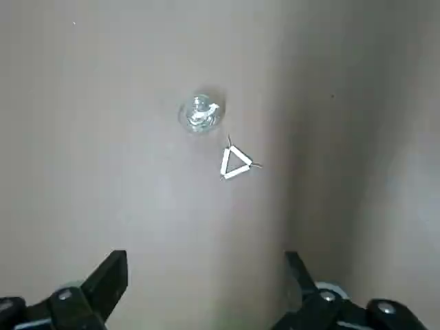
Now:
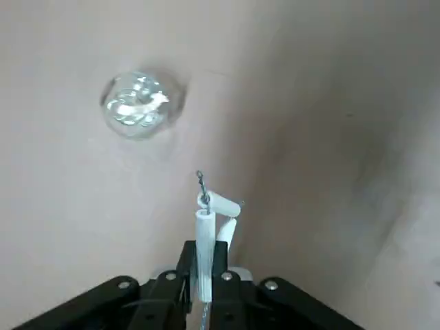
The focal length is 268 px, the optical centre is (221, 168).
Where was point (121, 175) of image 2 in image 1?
[195, 161]
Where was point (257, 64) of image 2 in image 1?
[271, 72]
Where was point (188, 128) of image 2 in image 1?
[234, 122]
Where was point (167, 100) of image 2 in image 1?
[218, 106]
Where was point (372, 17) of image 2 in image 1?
[338, 28]
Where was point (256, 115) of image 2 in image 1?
[276, 105]
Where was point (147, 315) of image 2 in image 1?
on the gripper
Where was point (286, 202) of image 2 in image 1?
[308, 159]
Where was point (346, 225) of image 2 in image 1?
[355, 168]
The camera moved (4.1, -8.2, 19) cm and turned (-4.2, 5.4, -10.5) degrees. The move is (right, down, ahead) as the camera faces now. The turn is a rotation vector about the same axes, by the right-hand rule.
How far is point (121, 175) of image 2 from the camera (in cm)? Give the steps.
In image 1: (195, 161)
Lens distortion: small
Without the rotation = (195, 161) rotated by (4.2, -5.4, 10.5) degrees = (173, 134)
Shift in x = 173 - 121 = 52 px
Pixels from centre = 173 - 221 = -48 px
Depth = (focal length * move right - pixels from centre * move ahead) / shift = (268 * 4.1 - (-48) * 19) / 52 = (1098.8 - (-912)) / 52 = 2010.8 / 52 = 38.7 cm
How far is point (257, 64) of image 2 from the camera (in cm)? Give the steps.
In image 1: (271, 72)
Lens distortion: small
Without the rotation = (271, 72) rotated by (4.2, -5.4, 10.5) degrees = (265, 60)
Shift in x = 265 - 257 = 8 px, too small to triangulate
Depth ~ 34.2 cm
